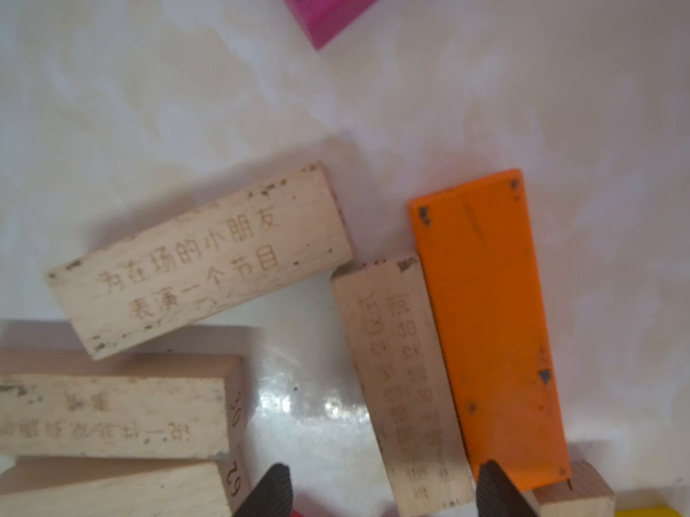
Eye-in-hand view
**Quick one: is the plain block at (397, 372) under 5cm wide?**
Yes.

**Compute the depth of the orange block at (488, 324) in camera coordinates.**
Estimated at 9.4cm.

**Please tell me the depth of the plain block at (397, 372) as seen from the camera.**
It's roughly 9.7cm from the lens.

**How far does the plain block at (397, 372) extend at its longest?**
I'd guess 7.7cm.

